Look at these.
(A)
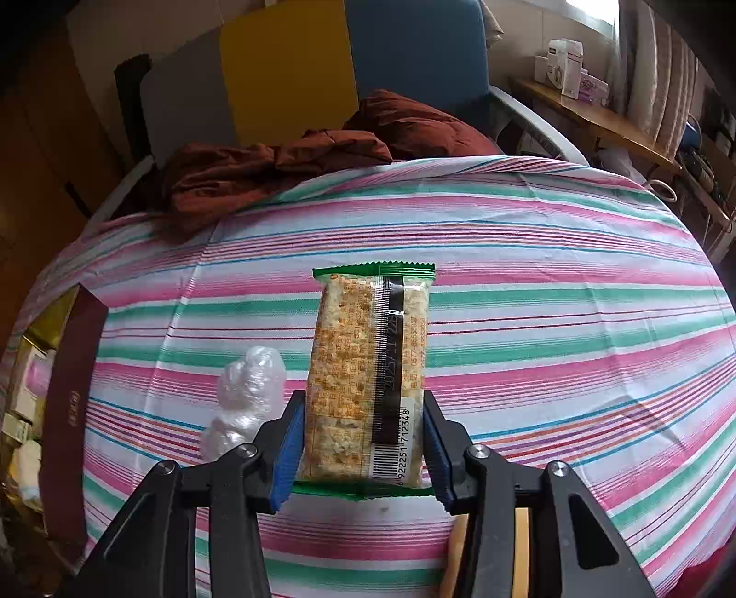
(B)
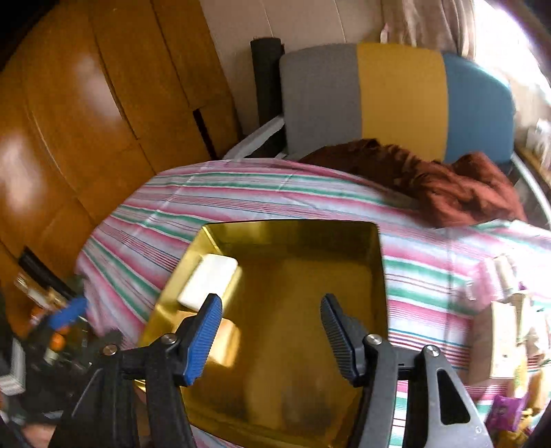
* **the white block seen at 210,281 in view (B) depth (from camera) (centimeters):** 30.0
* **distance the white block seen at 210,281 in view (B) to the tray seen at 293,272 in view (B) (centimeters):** 12.3
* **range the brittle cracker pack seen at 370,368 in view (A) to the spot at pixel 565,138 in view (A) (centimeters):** 61.5
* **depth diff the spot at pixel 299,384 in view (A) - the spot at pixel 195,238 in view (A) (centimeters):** -9.6
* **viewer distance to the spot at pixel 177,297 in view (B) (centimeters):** 29.2
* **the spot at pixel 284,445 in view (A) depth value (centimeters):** 8.3
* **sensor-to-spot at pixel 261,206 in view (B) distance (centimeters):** 42.8
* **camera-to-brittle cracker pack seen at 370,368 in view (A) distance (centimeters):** 11.0
